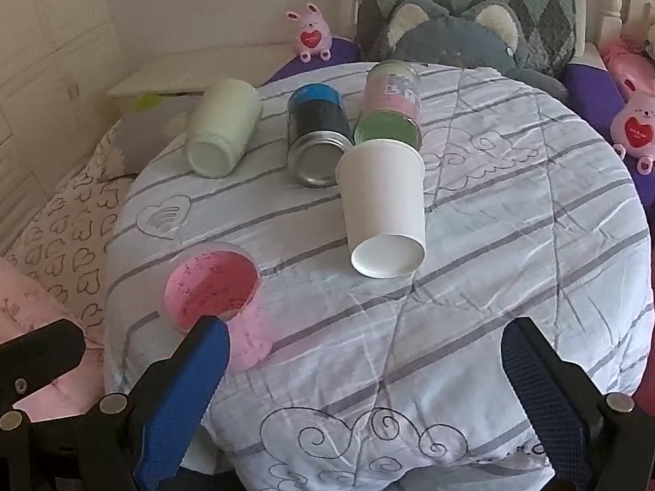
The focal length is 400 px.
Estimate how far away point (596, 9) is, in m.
1.01
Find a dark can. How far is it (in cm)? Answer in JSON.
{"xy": [318, 124], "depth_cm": 35.8}
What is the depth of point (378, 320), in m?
0.26
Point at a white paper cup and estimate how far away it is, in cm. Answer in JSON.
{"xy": [379, 174], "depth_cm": 28.9}
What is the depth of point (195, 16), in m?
1.53
